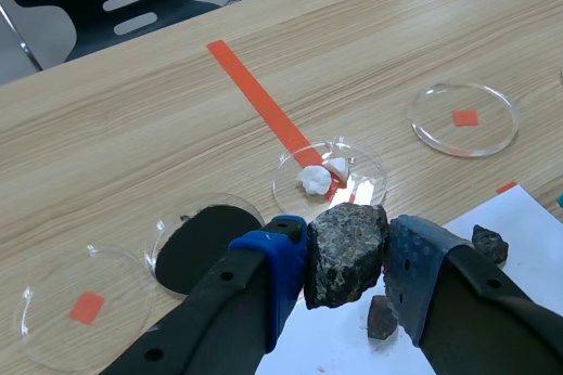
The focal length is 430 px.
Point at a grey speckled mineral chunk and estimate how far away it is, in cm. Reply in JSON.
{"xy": [349, 234], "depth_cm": 13.9}
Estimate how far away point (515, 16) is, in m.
0.45
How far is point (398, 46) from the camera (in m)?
0.43
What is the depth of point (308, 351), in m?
0.26
